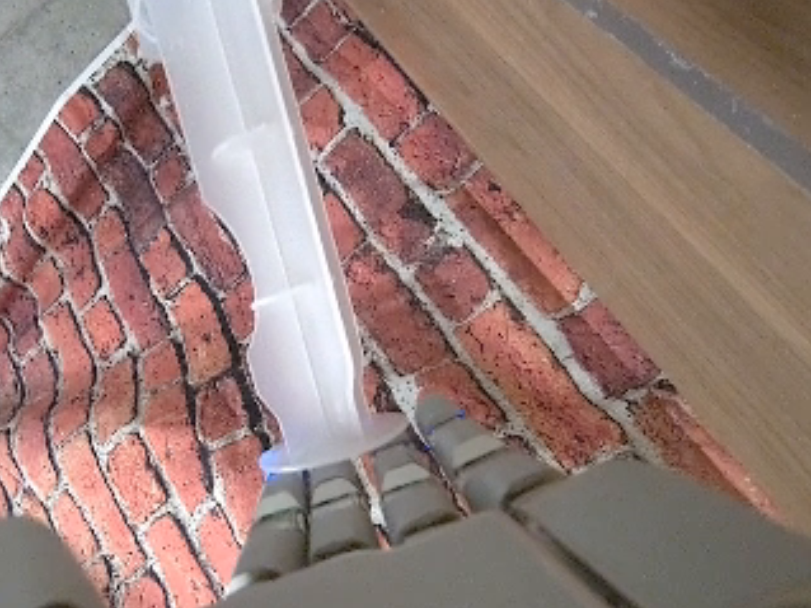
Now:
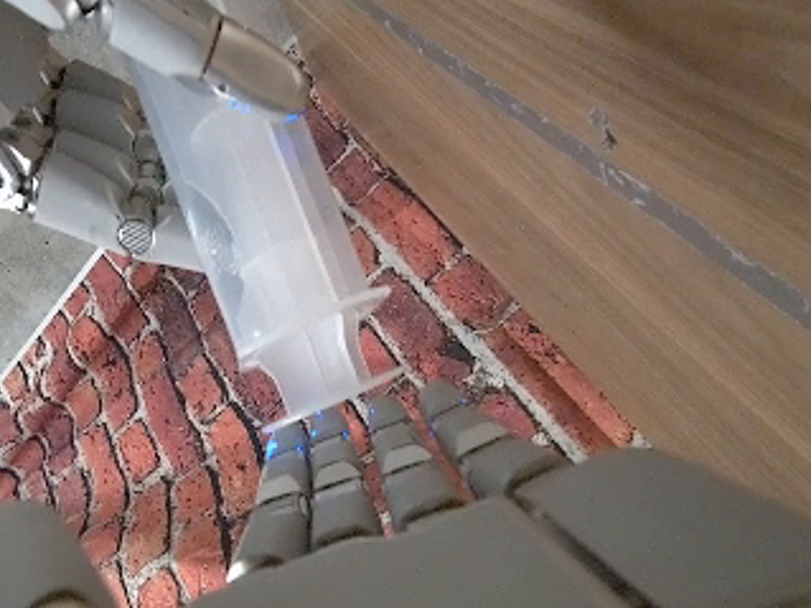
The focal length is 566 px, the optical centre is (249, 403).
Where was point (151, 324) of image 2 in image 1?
[110, 198]
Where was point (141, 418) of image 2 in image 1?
[105, 296]
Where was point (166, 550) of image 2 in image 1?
[134, 417]
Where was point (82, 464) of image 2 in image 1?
[48, 344]
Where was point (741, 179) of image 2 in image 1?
out of view
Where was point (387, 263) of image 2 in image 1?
[352, 123]
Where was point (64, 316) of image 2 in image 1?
[19, 190]
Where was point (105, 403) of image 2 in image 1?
[67, 282]
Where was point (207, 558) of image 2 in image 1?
[173, 422]
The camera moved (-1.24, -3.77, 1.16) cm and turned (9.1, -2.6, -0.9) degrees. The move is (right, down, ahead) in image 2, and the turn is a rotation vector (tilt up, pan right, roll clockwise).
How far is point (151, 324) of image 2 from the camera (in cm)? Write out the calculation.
Same point in image 1: (110, 198)
Lens distortion: small, but non-square pixels can throw off triangulation
Depth by eye ≈ 96.2 cm
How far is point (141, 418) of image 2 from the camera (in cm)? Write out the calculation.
Same point in image 1: (105, 296)
Lens distortion: small, but non-square pixels can throw off triangulation
Depth by eye ≈ 88.6 cm
